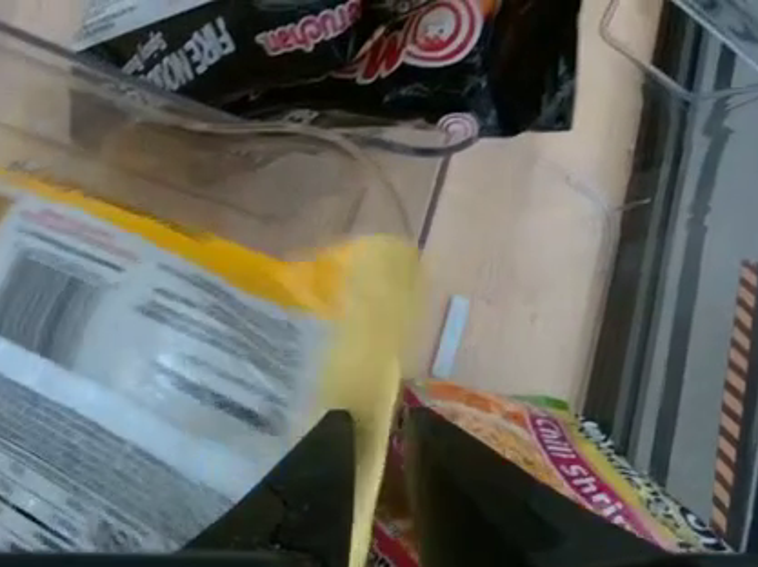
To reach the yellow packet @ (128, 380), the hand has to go left.
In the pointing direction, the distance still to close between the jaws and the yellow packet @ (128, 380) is 0.019 m.
